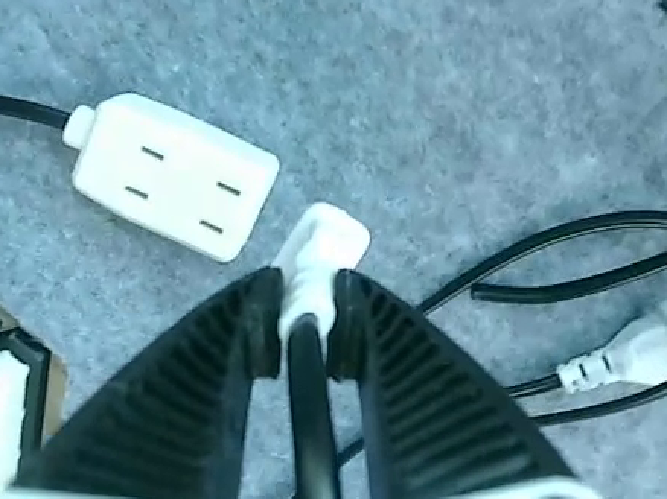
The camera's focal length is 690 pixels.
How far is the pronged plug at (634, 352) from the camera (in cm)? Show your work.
Real size ≈ 1.8 cm
Opposite edges: (622, 331), (654, 386)
Size in pixels = √((654 - 622)² + (386 - 331)²) = 64 px
Depth = focal length · real size / size in pixels = 690 · 1.8 / 64 = 19.4 cm
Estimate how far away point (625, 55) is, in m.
0.19
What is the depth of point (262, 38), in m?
0.19
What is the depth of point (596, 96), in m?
0.19
